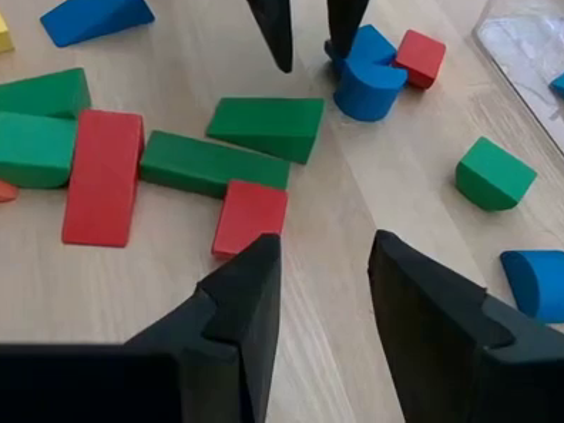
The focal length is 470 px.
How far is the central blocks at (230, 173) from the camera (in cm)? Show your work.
True span ≈ 7.5 cm
Edge pixels: (143, 154), (287, 186)
Span in the image = sqrt((287 - 143)^2 + (186 - 154)^2) = 148 px
Depth = focal length * true span / span in the image = 470 * 7.5 / 148 = 23.8 cm
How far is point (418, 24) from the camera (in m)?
0.361
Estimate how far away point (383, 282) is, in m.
0.093
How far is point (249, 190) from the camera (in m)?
0.225
